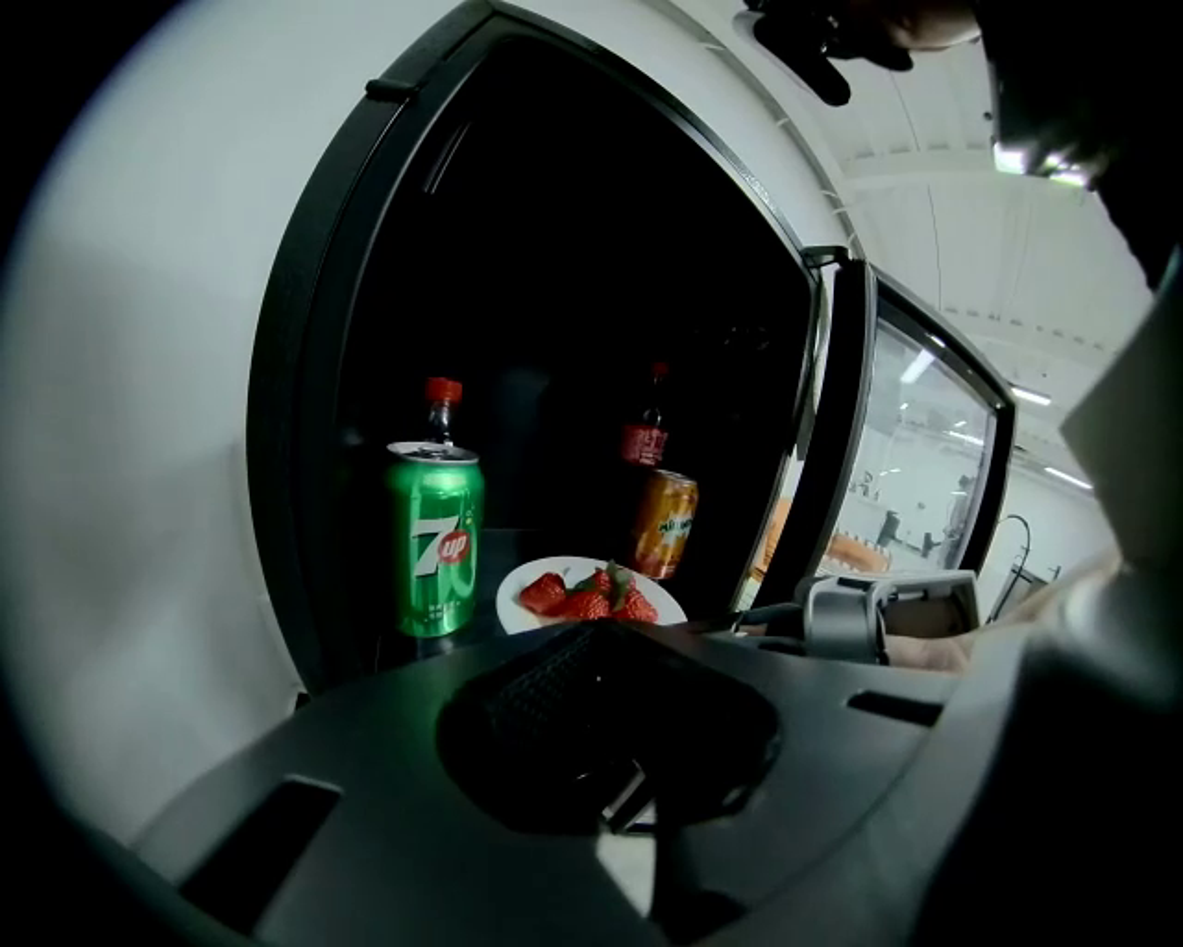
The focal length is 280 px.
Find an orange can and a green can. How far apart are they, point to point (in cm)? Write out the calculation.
Orange can: pixel (671, 494), depth ≈ 27.0 cm
Green can: pixel (433, 481), depth ≈ 12.8 cm
Gap in the image plane ≈ 15.8 cm
Depth gap = 27.0 - 12.8 = 14.2 cm
Distance = √(gap in the image plane² + depth gap²) = √(15.8² + 14.2²) = 21.2 cm
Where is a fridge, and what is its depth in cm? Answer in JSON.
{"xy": [520, 222], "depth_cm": 18.9}
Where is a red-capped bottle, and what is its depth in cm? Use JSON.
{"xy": [642, 439], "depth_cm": 31.3}
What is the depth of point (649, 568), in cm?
28.2
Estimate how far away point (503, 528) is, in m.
0.347
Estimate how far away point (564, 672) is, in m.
0.082
